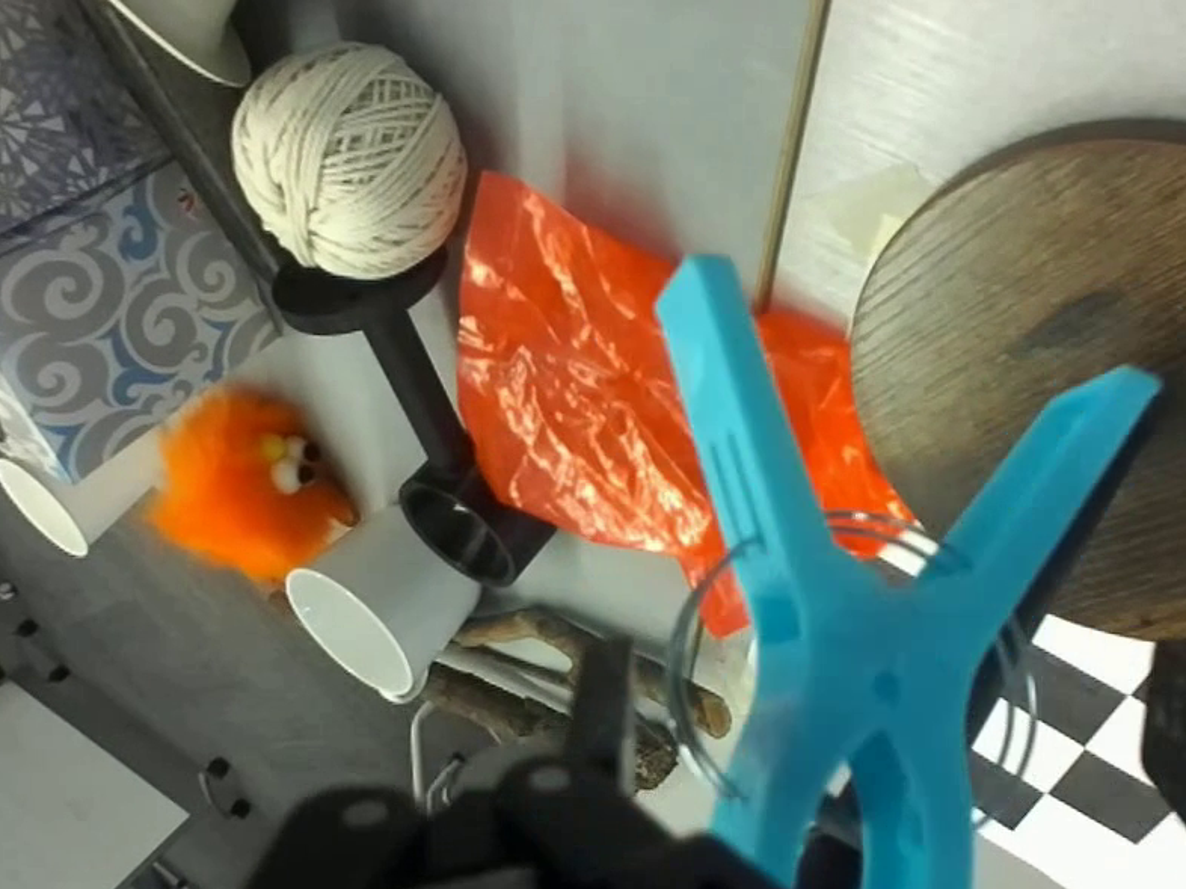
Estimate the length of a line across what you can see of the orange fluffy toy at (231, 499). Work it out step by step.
Physical span ≈ 9.8 cm
Opposite edges: (178, 546), (305, 435)
Span in pixels = √((305 − 178)² + (546 − 435)²) = 169 px
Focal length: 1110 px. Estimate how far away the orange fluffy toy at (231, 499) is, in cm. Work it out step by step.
Depth = focal length × physical span ÷ span in pixels = 1110 × 9.8 ÷ 169 = 64.4 cm
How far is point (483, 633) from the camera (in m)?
0.636
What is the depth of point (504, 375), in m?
0.444
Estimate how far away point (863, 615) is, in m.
0.170
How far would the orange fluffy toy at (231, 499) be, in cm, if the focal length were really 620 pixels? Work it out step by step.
Depth = focal length × physical span ÷ span in pixels = 620 × 9.8 ÷ 169 = 36.0 cm
